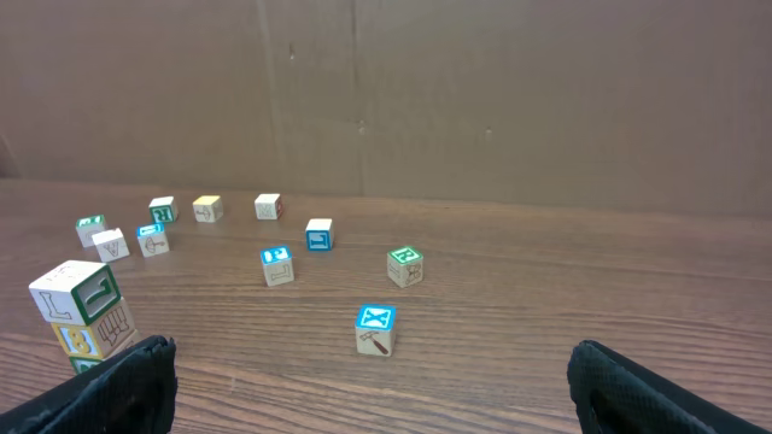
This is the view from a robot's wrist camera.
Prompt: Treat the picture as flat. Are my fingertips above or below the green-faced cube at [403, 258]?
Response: Below.

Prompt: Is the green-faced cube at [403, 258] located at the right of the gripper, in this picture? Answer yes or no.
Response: Yes.

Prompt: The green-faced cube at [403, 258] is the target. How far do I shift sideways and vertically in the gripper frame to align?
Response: Right 2.0 cm / down 14.4 cm.

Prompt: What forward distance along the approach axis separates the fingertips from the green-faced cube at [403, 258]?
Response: About 29.0 cm.

